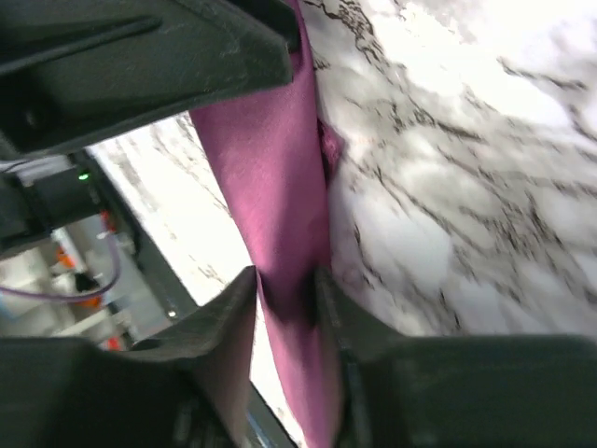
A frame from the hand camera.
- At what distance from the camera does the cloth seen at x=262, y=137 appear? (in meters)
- 0.128 m
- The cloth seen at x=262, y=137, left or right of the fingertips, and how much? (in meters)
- 0.007 m to the left
